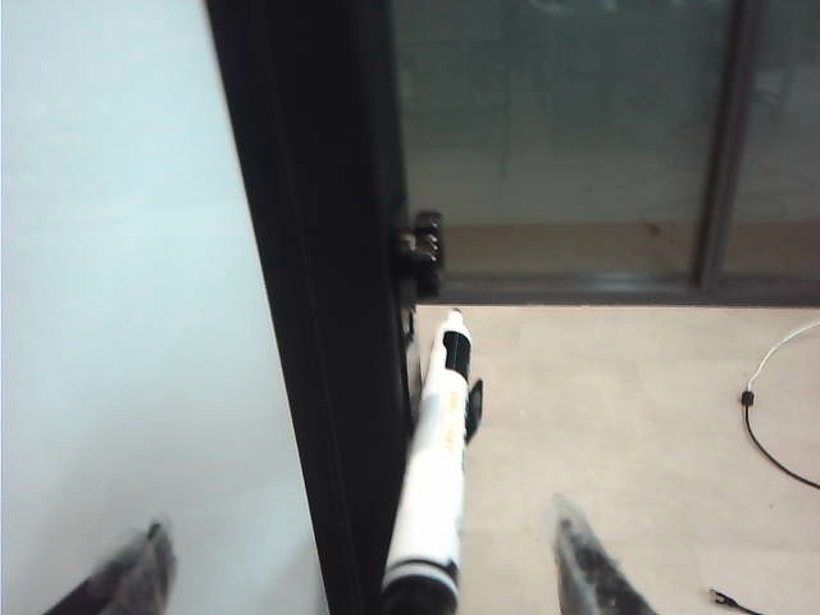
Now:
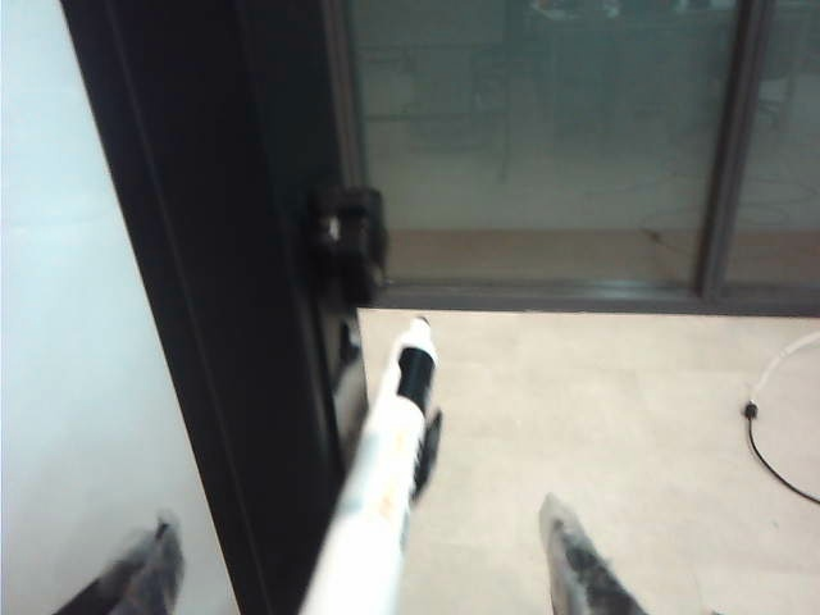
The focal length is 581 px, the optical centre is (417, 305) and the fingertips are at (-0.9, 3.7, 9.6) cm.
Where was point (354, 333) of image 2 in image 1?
[416, 319]
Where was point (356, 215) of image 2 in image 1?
[426, 232]
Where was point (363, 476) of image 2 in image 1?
[430, 423]
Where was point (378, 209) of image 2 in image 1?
[439, 226]
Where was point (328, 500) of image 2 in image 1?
[403, 442]
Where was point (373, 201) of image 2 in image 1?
[435, 220]
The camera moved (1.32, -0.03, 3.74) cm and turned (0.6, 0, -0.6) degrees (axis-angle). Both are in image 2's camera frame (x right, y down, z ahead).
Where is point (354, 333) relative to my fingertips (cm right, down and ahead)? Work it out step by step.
In image 1: (416, 319)
Lens distortion: small
Corrected for the turn = (416, 319) rotated by (-0.6, 0, 0.6) degrees = (416, 325)
Disparity in x = 416 - 354 = 62 px
Pixels from centre = 416 - 417 = -1 px
Depth = (focal length * move right - pixels from centre * move ahead) / disparity = (581 * 1.32 - (-1) * 3.74) / 62 = (766.92 - (-3.74)) / 62 = 770.66 / 62 = 12.4 cm
Right of the camera = (x - centre x) * depth / focal length = (354 - 417) * 12.4 / 581 = -1.3 cm
Down from the camera = (y - centre y) * depth / focal length = (333 - 305) * 12.4 / 581 = 0.6 cm
From the fingertips = (right, down, depth) - fingertips = (-1.3, 0.6, 12.4) - (-0.9, 3.7, 9.6) = (-0.4, -3.1, 2.8) cm
If I closed now, would that point be between the fingertips? no
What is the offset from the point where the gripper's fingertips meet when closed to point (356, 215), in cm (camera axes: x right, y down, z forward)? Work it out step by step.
In image 1: (426, 232)
Lens distortion: small
Corrected for the turn = (426, 232) rotated by (-0.6, 0, 0.6) degrees = (427, 238)
Disparity in x = 427 - 356 = 71 px
Pixels from centre = 427 - 417 = 10 px
Depth = (focal length * move right - pixels from centre * move ahead) / disparity = (581 * 1.32 - 10 * 3.74) / 71 = (766.92 - 37.4) / 71 = 729.52 / 71 = 10.3 cm
Right of the camera = (x - centre x) * depth / focal length = (356 - 417) * 10.3 / 581 = -1.1 cm
Down from the camera = (y - centre y) * depth / focal length = (215 - 305) * 10.3 / 581 = -1.6 cm
From the fingertips = (right, down, depth) - fingertips = (-1.1, -1.6, 10.3) - (-0.9, 3.7, 9.6) = (-0.2, -5.3, 0.7) cm
If I closed now, would that point be between the fingertips? no
